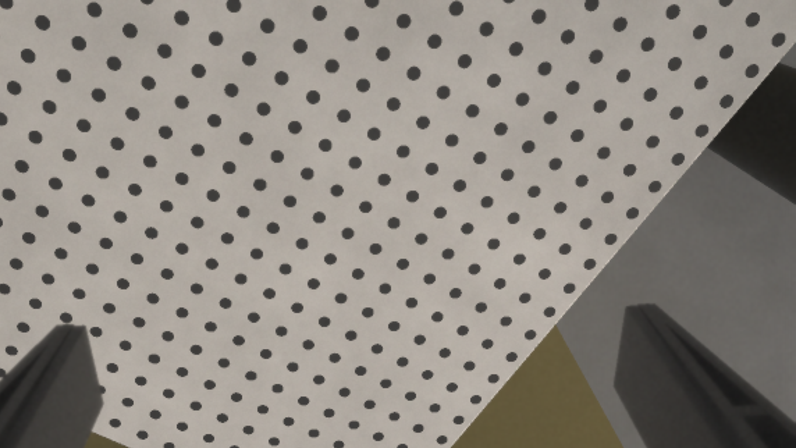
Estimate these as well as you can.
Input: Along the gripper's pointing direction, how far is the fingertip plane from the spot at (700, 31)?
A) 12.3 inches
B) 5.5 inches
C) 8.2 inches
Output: C) 8.2 inches
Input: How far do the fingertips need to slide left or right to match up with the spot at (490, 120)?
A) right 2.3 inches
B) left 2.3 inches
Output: A) right 2.3 inches
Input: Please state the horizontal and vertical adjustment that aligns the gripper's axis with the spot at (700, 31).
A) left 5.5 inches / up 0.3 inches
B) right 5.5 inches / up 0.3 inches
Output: B) right 5.5 inches / up 0.3 inches
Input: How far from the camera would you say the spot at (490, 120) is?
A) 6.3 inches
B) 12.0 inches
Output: B) 12.0 inches
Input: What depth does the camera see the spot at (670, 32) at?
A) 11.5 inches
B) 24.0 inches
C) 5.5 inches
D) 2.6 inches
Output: A) 11.5 inches
